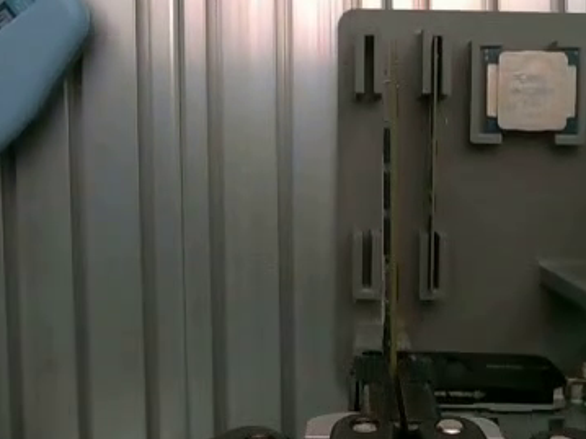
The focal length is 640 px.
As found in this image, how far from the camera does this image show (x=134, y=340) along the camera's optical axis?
386 millimetres

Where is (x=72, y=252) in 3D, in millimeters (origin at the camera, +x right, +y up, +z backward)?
(-126, -18, -384)

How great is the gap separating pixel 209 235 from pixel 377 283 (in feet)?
0.332

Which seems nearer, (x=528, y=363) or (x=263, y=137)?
(x=528, y=363)

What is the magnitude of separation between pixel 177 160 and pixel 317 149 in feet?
0.264

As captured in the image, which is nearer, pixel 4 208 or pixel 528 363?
pixel 528 363

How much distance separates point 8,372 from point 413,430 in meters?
0.338

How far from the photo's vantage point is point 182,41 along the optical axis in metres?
0.369

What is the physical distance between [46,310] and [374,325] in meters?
0.189

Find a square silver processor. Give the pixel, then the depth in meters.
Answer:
[536,88], 0.335 meters

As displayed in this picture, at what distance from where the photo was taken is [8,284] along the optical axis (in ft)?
1.274

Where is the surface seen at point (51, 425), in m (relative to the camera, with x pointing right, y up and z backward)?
(-0.139, -0.119, -0.395)

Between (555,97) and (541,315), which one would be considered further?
(541,315)

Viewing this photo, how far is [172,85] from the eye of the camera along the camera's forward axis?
0.371m

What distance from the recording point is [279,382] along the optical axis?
1.254ft

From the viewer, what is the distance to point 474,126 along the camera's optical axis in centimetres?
34.2

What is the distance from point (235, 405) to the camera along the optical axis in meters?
0.385

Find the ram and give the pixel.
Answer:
(389, 185)

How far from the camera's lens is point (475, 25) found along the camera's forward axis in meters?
0.348
